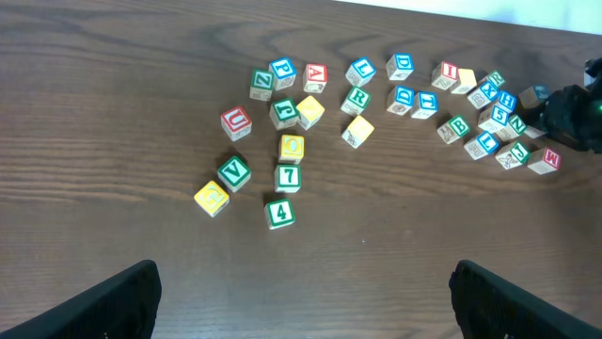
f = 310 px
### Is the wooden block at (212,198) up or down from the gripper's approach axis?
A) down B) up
A)

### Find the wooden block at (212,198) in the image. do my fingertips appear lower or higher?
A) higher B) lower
B)

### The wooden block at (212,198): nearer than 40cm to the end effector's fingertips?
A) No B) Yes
B)

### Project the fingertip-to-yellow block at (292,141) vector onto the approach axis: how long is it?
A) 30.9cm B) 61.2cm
A)

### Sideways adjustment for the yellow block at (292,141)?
Left 1.5cm

